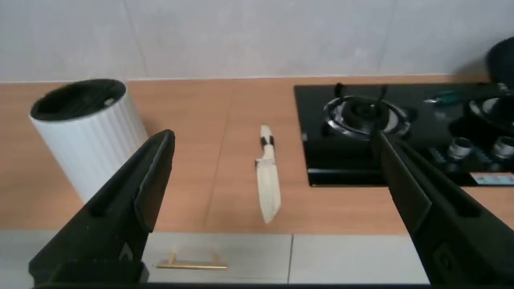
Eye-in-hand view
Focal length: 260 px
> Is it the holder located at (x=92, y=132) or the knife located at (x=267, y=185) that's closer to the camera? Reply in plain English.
The nearer one is the holder.
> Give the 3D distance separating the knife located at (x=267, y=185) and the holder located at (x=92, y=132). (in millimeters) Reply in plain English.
Best guess: 308 millimeters.
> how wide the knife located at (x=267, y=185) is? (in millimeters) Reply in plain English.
42 millimeters wide.
